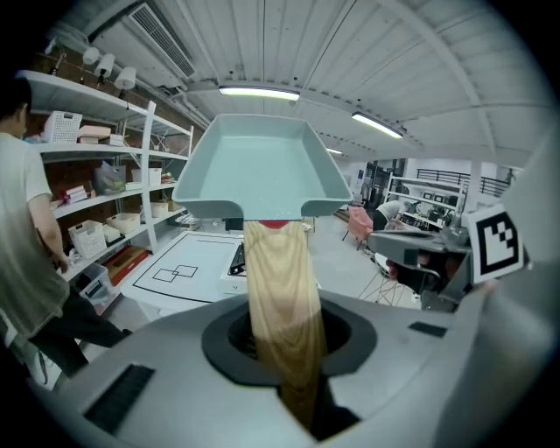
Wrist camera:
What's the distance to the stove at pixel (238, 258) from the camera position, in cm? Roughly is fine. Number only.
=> 50
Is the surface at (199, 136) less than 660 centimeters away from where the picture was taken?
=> yes
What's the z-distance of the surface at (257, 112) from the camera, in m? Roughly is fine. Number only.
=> 2.83
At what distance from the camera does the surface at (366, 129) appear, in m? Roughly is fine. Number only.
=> 2.62
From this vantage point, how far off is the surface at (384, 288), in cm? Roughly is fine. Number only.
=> 157
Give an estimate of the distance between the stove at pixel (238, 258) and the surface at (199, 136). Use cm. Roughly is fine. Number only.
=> 429
